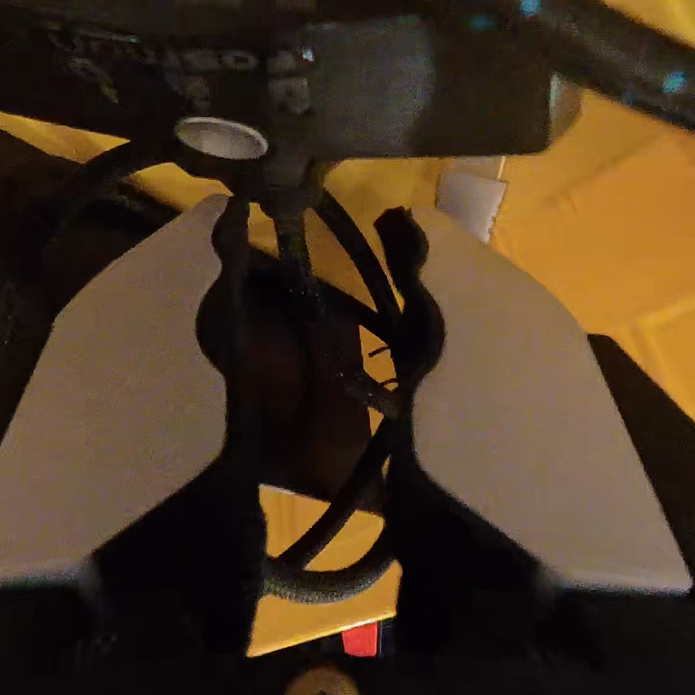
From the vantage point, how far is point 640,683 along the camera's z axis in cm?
6.0

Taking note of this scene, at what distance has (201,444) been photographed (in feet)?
0.250

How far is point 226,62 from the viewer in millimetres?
74

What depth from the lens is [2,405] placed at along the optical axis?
79mm

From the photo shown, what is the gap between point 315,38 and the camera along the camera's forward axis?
0.069m

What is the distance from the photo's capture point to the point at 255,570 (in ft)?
0.459

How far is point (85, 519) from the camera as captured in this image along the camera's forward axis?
6.9cm
